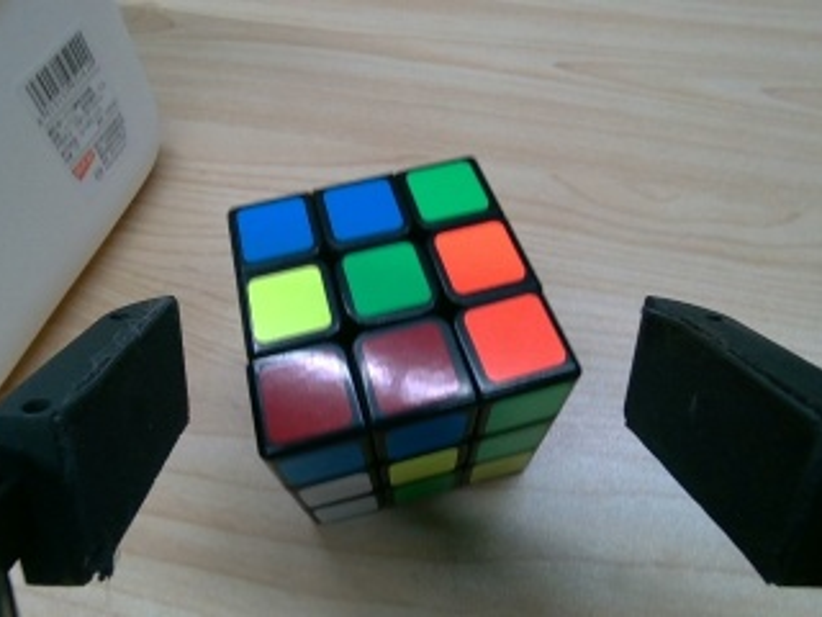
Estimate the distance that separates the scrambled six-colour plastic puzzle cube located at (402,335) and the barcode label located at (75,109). 11.5cm
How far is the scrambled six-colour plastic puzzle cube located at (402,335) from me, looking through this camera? 9.9cm
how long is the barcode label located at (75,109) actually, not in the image 3.5cm
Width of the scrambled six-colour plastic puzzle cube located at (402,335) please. 5.4cm
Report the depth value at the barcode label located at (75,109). 15.1cm
